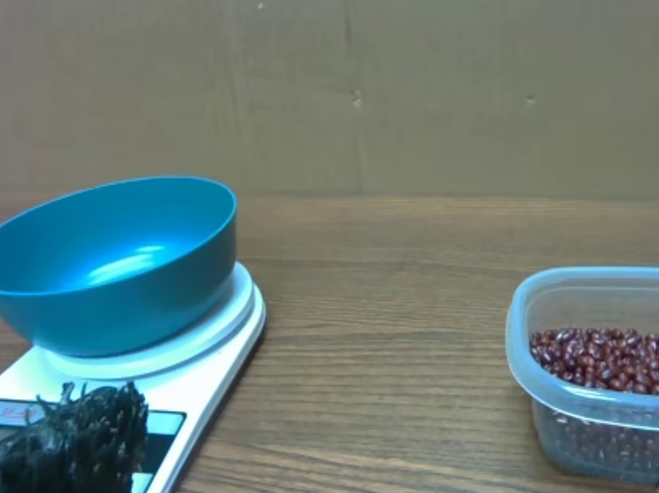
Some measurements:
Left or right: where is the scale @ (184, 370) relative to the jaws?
left
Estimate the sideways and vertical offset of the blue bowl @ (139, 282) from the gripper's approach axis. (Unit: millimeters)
156 left; 89 down
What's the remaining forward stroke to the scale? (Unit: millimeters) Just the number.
201
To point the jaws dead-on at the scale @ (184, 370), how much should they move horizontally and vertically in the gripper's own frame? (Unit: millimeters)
147 left; 160 down
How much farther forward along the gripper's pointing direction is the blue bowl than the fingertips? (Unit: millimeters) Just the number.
192
